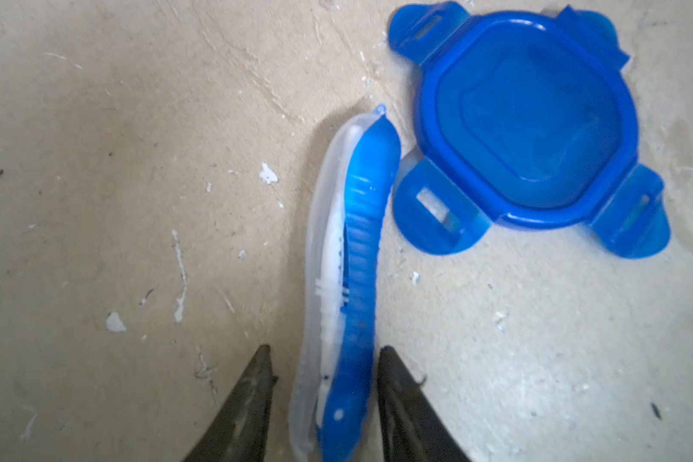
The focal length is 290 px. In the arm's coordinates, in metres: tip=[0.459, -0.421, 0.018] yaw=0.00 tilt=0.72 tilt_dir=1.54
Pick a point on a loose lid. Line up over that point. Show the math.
Loose lid: at (529, 123)
Where the gripper would land: (326, 364)
Offset right in the image ≈ 0.080 m
Offset up in the image ≈ 0.081 m
Image right, in the arm's axes = (cos(yaw), sin(yaw)) = (cos(0.00), sin(0.00)) = (1.000, 0.000)
Image up, in the arm's axes = (-sin(yaw), cos(yaw)) = (0.000, 1.000)
Move = offset right × image right + offset up × image up = 0.080 × (1.000, 0.000) + 0.081 × (0.000, 1.000) = (0.080, 0.081) m
Goal = tip + move = (0.459, -0.421) + (0.080, 0.081) = (0.539, -0.340) m
Distance to move = √(0.080² + 0.081²) = 0.114 m
Lined up to begin with (within 0.02 m)? 0.114 ≥ 0.02, so no
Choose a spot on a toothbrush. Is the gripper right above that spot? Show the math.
Toothbrush: at (358, 236)
Where the gripper would land: (326, 364)
Offset right in the image ≈ 0.010 m
Offset up in the image ≈ 0.038 m
Image right, in the arm's axes = (cos(yaw), sin(yaw)) = (cos(0.00), sin(0.00)) = (1.000, 0.000)
Image up, in the arm's axes = (-sin(yaw), cos(yaw)) = (0.000, 1.000)
Move = offset right × image right + offset up × image up = 0.010 × (1.000, 0.000) + 0.038 × (0.000, 1.000) = (0.010, 0.038) m
Goal = tip + move = (0.459, -0.421) + (0.010, 0.038) = (0.469, -0.383) m
Distance to move = √(0.010² + 0.038²) = 0.039 m
Lined up (within 0.02 m)? 0.039 ≥ 0.02, so no
